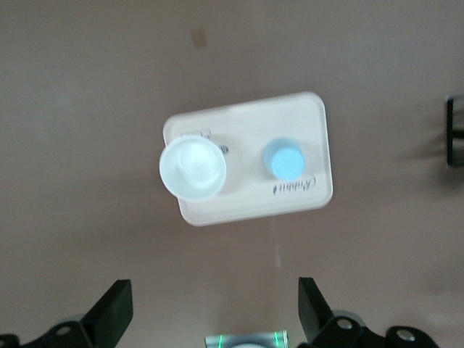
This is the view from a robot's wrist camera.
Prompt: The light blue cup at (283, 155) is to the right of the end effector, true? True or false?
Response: true

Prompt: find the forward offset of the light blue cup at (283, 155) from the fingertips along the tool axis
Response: approximately 11.7 inches

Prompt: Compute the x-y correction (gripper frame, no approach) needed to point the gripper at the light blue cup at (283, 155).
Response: right 3.5 inches / up 2.8 inches

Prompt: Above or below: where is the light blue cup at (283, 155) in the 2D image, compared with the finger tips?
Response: above

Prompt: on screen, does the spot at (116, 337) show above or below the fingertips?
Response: below

